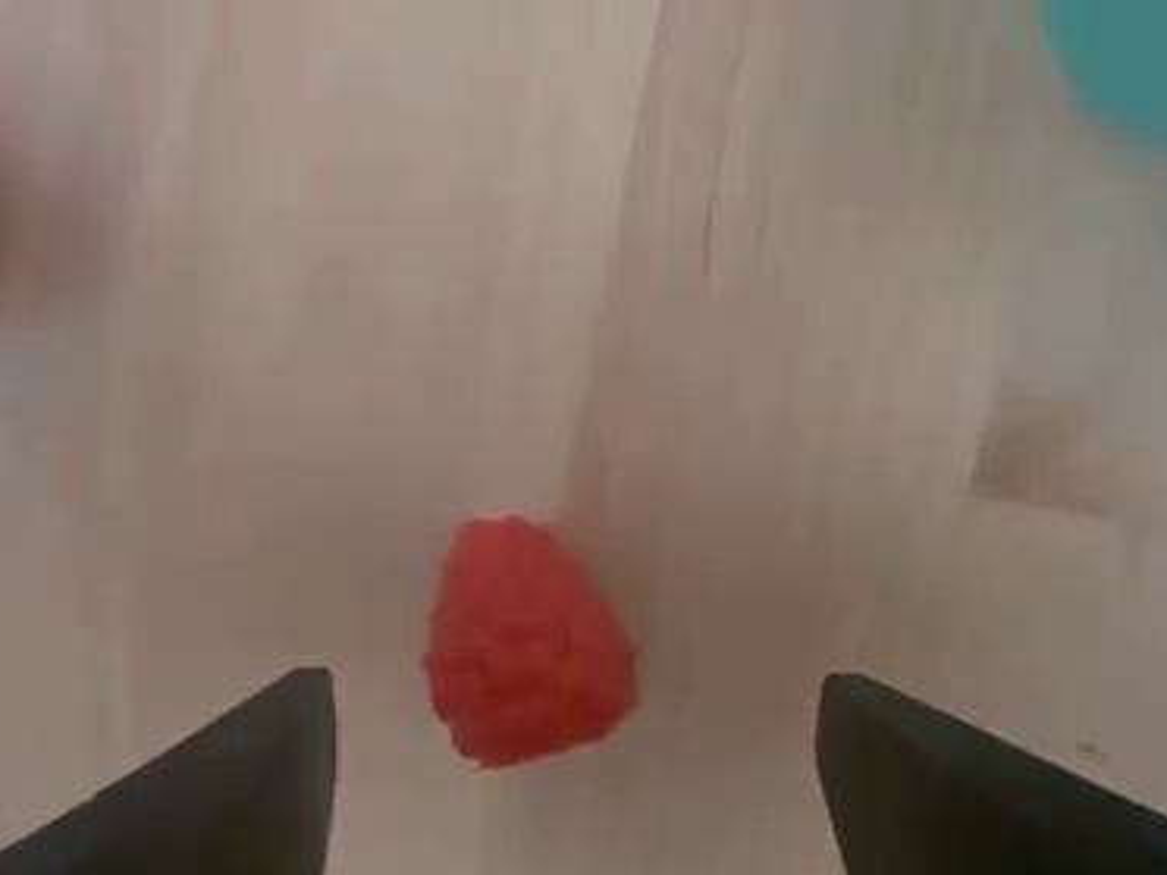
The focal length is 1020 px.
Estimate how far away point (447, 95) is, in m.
0.113
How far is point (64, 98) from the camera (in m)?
0.114
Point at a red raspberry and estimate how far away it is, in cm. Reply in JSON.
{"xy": [531, 663], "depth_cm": 10.6}
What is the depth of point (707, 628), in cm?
12.1
